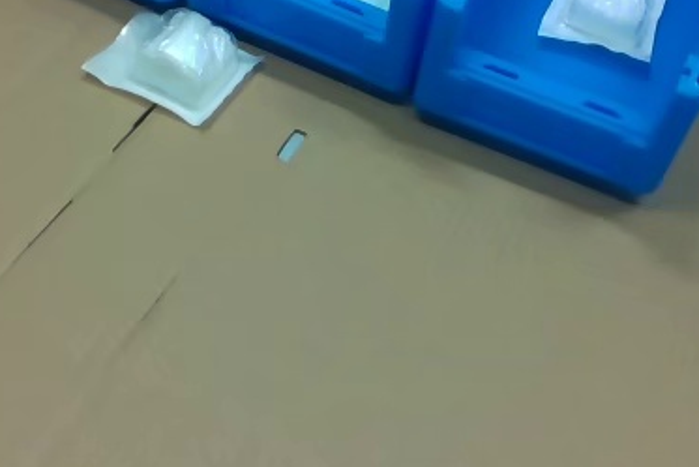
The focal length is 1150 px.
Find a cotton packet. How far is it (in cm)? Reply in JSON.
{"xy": [173, 59], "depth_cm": 67.0}
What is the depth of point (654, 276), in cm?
64.5
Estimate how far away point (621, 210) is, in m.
0.674
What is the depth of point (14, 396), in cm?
54.2
